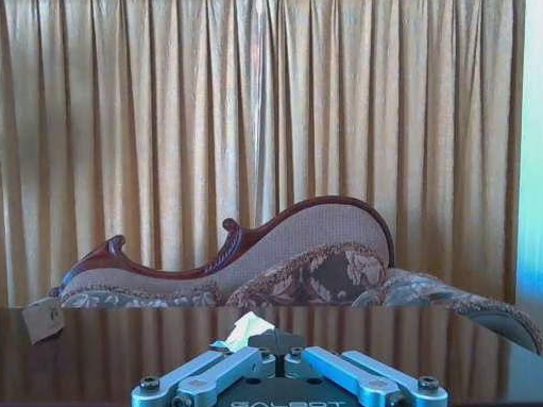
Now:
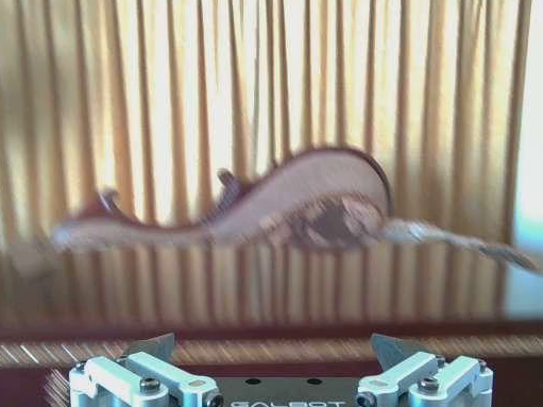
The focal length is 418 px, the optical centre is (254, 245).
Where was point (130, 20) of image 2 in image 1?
[142, 77]
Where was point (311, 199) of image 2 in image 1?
[313, 247]
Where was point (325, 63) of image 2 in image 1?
[327, 116]
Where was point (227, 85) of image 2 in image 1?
[234, 137]
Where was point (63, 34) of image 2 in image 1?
[79, 89]
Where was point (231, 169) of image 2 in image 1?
[236, 219]
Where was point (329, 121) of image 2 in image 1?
[332, 172]
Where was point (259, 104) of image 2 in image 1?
[264, 155]
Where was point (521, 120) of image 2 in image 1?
[518, 171]
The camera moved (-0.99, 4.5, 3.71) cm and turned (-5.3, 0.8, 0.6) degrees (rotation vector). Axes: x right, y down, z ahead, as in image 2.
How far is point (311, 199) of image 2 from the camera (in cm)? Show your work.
Same point in image 1: (313, 247)
Lens distortion: small
With the camera's turn undone = (313, 247) rotated by (5.3, -0.8, -0.6) degrees = (307, 208)
Shift in y = 208 - 199 = 9 px, too small to triangulate
Depth ~ 179.1 cm
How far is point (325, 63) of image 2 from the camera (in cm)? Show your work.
Same point in image 1: (327, 116)
Lens distortion: small
With the camera's turn undone = (327, 116) rotated by (5.3, -0.8, -0.6) degrees = (322, 72)
Shift in y = 72 - 63 = 9 px, too small to triangulate
Depth ~ 245.5 cm
